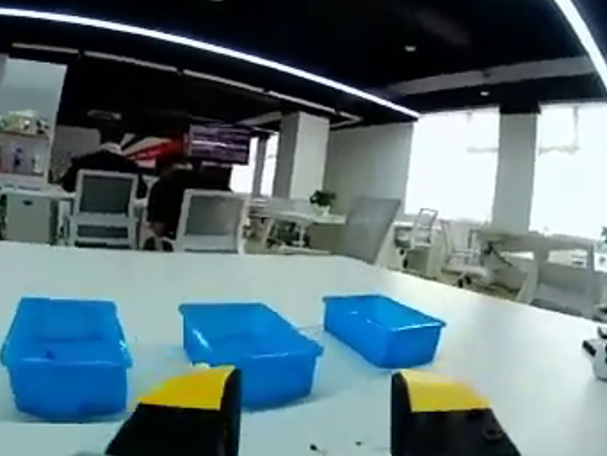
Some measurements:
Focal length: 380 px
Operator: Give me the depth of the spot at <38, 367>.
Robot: around 9.5 in
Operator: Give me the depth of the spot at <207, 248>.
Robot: around 94.0 in
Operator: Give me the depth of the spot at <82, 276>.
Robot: around 26.2 in
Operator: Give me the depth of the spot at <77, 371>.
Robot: around 10.3 in
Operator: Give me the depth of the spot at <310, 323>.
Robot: around 24.8 in
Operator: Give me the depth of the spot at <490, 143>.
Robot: around 181.2 in
